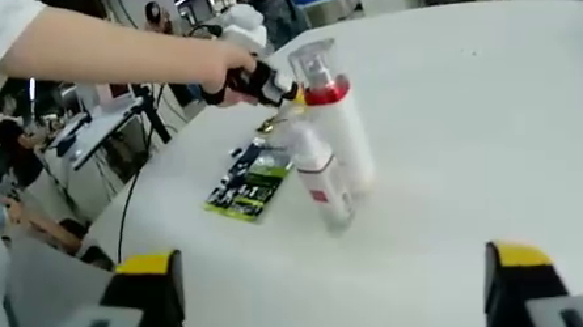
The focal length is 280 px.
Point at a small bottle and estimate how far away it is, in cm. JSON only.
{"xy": [316, 162], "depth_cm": 22.1}
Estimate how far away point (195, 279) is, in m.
0.25
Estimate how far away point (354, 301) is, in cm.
19.2
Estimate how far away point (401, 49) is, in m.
0.64
